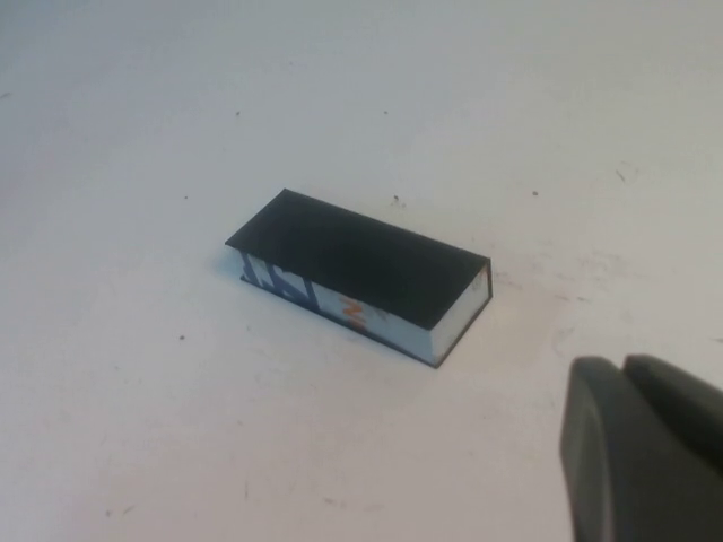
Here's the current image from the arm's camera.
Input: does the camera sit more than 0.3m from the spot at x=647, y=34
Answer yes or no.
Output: yes
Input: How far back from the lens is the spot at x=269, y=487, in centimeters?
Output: about 38.1cm
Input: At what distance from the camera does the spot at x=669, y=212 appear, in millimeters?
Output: about 469mm
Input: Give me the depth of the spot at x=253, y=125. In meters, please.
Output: about 0.647m
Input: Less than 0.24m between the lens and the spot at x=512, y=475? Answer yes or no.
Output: no
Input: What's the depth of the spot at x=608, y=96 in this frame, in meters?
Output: about 0.571m
